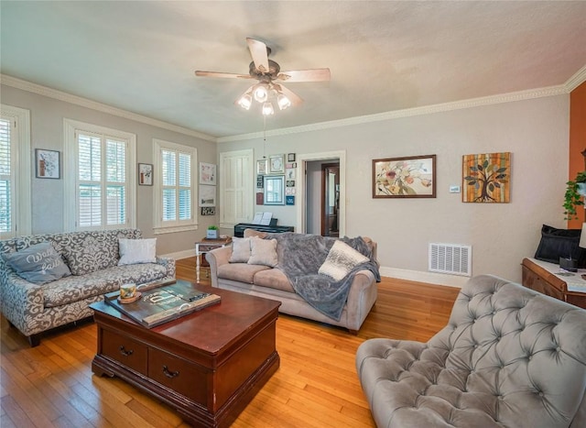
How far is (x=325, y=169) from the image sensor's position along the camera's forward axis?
20.6 feet

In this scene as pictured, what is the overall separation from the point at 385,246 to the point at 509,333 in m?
3.17

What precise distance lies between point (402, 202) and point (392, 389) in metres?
3.48

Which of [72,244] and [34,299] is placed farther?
[72,244]

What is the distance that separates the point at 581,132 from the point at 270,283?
13.0 ft

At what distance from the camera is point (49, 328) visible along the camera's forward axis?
230 cm

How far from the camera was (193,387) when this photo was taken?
57.8 inches

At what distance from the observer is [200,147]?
584 cm

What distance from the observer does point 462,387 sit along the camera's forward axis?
1.25 metres

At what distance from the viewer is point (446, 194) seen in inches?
154

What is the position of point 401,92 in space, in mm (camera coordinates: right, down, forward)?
(1467, -1647, 3463)

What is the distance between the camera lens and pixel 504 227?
3.59m

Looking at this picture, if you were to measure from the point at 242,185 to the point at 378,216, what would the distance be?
312cm

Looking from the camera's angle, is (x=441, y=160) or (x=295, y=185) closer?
(x=441, y=160)

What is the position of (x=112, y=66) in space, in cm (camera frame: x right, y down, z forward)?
(-203, -166, 288)

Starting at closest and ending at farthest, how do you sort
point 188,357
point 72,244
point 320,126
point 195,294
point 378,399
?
point 378,399 → point 188,357 → point 195,294 → point 72,244 → point 320,126

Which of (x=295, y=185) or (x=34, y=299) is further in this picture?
(x=295, y=185)

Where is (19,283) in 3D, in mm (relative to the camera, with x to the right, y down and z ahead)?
(-2464, 627, 2309)

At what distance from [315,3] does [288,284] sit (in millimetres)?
2489

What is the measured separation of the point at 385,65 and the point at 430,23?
69 cm

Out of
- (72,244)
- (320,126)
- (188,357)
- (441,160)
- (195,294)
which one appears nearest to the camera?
(188,357)

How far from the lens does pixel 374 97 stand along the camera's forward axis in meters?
3.65

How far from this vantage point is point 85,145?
3.97 m
